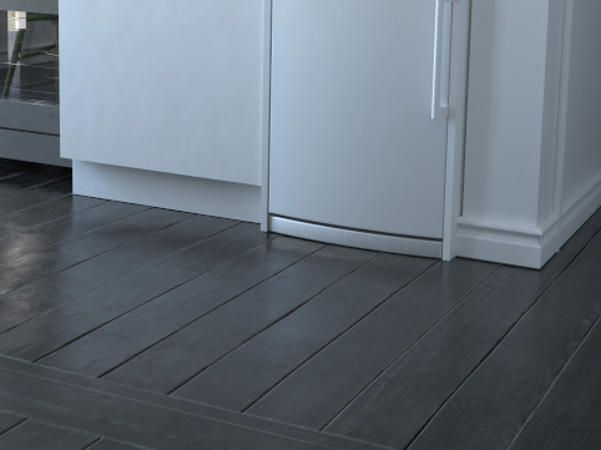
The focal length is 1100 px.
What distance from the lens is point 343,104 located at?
10.5 ft

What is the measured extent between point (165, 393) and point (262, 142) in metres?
1.22

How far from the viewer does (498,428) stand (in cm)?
219

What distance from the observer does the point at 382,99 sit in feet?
10.3

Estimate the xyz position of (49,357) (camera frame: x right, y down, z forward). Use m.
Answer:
(-0.55, 0.28, 2.52)

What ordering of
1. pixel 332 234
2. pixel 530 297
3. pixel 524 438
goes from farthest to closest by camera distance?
pixel 332 234, pixel 530 297, pixel 524 438

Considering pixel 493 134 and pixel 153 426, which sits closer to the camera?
pixel 153 426

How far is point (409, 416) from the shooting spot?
2.23m

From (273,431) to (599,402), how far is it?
68 cm

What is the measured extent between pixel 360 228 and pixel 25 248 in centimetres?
97

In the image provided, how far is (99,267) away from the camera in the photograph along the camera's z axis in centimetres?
311

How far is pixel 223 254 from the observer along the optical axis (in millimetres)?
3232

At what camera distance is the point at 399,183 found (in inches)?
126

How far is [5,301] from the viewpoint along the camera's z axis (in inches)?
112

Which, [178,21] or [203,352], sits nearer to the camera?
[203,352]

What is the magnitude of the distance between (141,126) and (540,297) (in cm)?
143

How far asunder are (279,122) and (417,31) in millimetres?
537

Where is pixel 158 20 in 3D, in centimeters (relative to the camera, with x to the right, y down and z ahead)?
(-45, -65, 347)

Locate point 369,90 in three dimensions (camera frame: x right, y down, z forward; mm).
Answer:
(200, -390, 3159)

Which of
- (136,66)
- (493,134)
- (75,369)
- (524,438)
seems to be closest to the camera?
(524,438)

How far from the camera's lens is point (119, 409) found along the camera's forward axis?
2250 millimetres

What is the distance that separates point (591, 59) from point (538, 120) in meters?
0.60

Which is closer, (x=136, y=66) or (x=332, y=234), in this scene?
(x=332, y=234)
